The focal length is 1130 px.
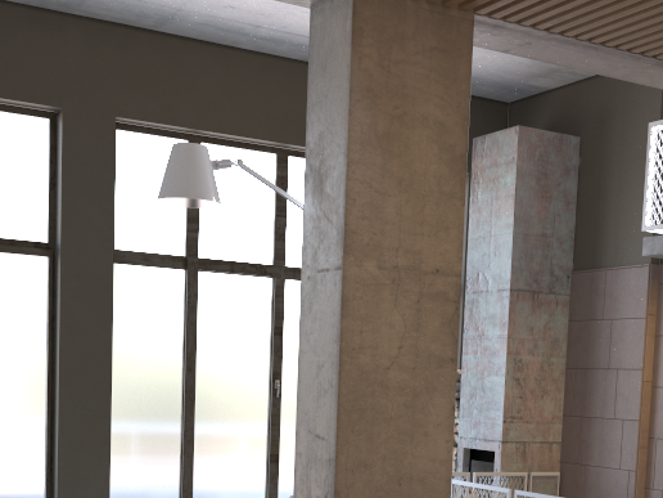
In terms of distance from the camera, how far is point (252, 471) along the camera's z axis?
11.8 metres

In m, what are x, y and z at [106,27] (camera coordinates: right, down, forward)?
(-2.09, -2.00, 11.31)

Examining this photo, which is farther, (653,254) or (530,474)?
(530,474)

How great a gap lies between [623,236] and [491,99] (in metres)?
2.65

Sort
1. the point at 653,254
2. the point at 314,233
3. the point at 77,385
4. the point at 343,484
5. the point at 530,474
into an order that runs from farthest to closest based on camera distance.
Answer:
the point at 530,474
the point at 77,385
the point at 653,254
the point at 314,233
the point at 343,484

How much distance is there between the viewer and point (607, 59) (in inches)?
198

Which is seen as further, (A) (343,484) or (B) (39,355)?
(B) (39,355)

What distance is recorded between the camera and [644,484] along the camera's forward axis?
35.8 feet

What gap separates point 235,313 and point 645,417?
4308 millimetres

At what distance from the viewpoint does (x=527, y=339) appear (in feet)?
38.7

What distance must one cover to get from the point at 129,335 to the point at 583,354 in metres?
4.68

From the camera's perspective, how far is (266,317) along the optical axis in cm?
1205

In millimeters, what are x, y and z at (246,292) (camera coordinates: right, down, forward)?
(-889, 457, 11958)

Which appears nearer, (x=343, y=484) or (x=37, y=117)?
(x=343, y=484)

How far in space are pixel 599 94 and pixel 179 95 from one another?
14.0 feet

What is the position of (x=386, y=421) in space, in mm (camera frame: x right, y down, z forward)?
(204, 636, 4209)

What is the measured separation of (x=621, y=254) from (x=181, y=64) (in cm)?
471

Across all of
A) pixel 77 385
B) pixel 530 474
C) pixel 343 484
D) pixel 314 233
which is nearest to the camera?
pixel 343 484

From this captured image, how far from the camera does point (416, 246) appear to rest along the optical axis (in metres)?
4.34

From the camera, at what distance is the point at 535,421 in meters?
11.8

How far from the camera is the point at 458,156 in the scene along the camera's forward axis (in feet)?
14.6

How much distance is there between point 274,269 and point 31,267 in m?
2.49

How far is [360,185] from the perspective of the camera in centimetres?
424
